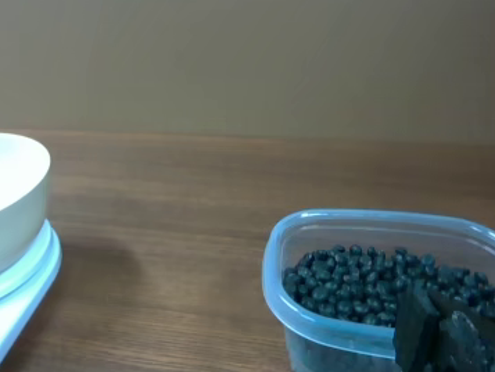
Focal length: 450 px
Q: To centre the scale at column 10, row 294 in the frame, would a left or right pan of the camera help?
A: left
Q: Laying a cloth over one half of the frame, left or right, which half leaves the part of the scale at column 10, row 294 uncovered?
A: right
